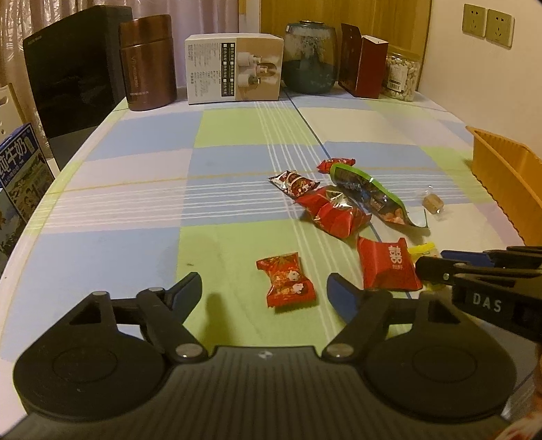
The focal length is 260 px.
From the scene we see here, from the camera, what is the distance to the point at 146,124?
0.383 meters

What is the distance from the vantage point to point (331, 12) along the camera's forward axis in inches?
18.44

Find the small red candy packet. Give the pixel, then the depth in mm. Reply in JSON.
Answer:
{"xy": [287, 284], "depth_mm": 166}

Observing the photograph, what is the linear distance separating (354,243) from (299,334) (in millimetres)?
97

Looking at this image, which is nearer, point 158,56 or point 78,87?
point 158,56

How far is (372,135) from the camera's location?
0.375 metres

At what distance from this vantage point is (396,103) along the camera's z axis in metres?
0.517

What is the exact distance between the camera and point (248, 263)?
7.69 inches

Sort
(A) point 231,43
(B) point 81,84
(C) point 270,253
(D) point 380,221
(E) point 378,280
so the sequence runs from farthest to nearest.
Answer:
(B) point 81,84, (A) point 231,43, (D) point 380,221, (C) point 270,253, (E) point 378,280

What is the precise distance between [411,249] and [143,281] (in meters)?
0.220

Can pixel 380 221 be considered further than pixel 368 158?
No

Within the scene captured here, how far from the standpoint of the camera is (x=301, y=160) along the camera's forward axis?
30.9cm

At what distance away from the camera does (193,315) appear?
0.160 m

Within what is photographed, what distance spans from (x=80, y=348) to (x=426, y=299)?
4.51 inches

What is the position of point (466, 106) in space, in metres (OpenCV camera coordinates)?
(0.508, -0.289, 0.476)

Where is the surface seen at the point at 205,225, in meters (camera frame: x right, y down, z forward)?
(-0.058, 0.005, 0.222)

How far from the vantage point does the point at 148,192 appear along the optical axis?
0.829ft

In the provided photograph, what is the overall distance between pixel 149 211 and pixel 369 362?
0.231 metres
